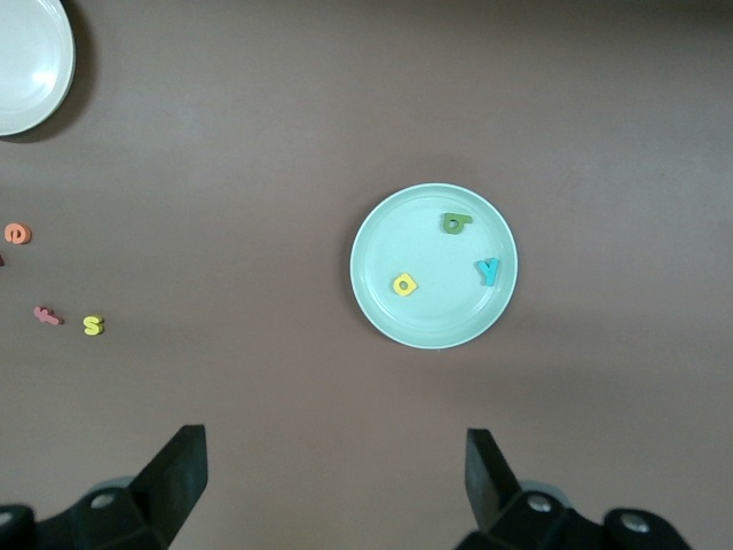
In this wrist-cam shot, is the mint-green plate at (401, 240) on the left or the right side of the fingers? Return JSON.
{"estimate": "right"}

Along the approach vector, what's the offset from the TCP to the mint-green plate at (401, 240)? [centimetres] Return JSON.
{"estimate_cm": 38.5}

